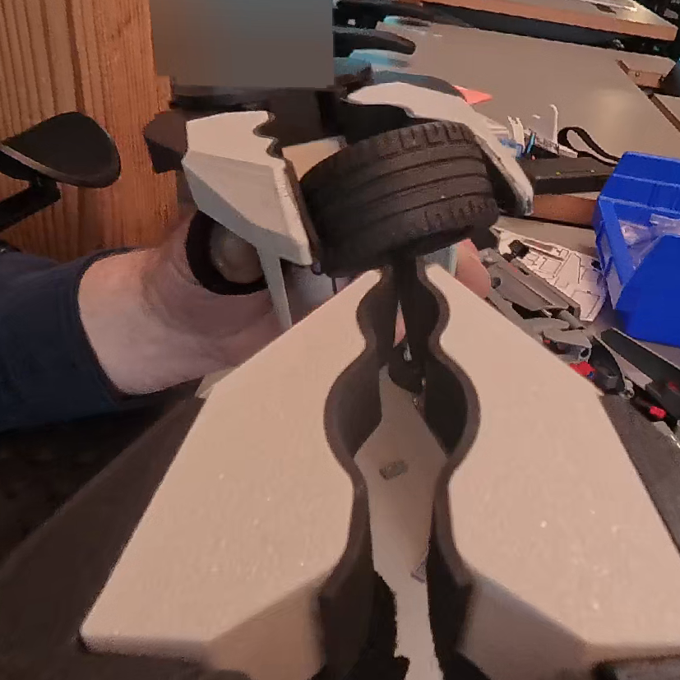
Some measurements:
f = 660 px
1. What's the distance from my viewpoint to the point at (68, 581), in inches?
2.8
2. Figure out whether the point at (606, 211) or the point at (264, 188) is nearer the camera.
point at (264, 188)
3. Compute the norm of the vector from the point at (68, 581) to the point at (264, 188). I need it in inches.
3.9
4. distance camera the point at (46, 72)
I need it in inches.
25.7
